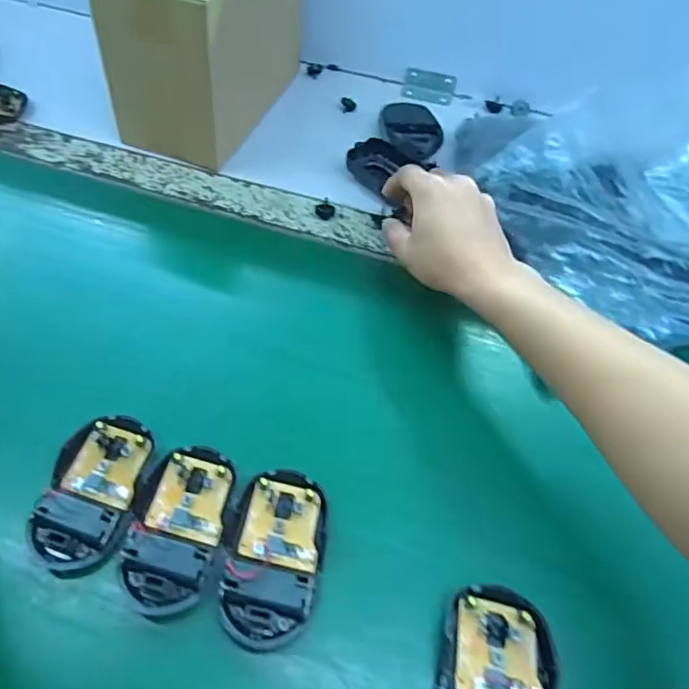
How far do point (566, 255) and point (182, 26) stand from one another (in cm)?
35.3

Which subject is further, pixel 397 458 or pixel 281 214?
pixel 281 214

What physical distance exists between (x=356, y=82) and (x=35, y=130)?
37.3 cm

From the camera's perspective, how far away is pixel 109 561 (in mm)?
325

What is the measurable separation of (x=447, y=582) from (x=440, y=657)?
0.137 feet

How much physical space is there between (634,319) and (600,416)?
0.141 m

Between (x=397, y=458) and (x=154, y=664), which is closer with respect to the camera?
(x=154, y=664)

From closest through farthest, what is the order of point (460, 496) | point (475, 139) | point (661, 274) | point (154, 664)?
1. point (154, 664)
2. point (460, 496)
3. point (661, 274)
4. point (475, 139)

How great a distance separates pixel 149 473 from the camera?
348 millimetres

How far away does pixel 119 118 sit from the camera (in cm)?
51.2

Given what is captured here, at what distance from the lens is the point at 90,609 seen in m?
0.317

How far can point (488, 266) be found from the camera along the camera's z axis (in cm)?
37.0

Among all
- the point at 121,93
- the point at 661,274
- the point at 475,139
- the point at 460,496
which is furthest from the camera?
the point at 475,139

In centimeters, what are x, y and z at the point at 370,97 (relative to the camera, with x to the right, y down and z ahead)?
(3.0, -29.3, 62.9)

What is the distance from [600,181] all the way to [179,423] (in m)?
0.412

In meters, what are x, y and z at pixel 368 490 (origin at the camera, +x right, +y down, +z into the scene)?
(0.015, 0.095, 0.370)

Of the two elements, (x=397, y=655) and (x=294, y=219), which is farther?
(x=294, y=219)

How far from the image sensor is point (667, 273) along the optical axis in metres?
0.442

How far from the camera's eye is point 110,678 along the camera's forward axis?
307 mm

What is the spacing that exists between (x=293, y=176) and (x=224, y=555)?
0.358 meters

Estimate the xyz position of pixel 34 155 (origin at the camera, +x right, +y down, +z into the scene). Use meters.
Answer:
(-0.314, -0.191, 0.511)

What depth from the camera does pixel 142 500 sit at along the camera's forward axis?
0.342 m

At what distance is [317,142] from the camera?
1.867 feet
